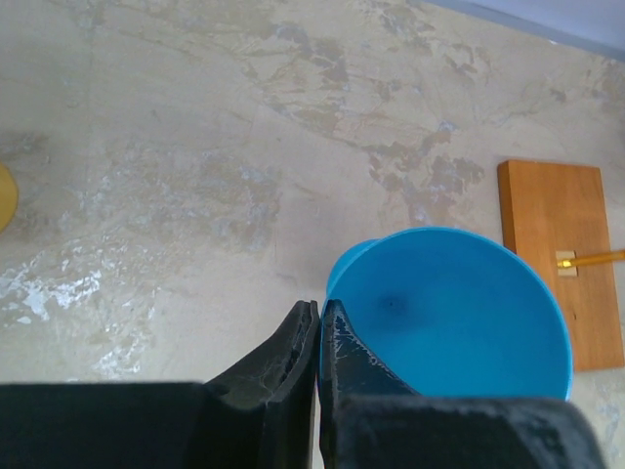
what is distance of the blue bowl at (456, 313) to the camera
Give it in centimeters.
16.8 cm

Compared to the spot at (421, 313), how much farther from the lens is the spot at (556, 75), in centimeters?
29.1 cm

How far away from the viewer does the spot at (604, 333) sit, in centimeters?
39.8 cm

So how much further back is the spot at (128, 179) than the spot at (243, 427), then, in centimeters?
30.6 cm

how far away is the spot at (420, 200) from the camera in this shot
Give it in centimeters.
40.3 cm

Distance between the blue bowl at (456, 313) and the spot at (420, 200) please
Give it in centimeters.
24.8 cm

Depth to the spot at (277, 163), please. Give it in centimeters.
37.9 cm

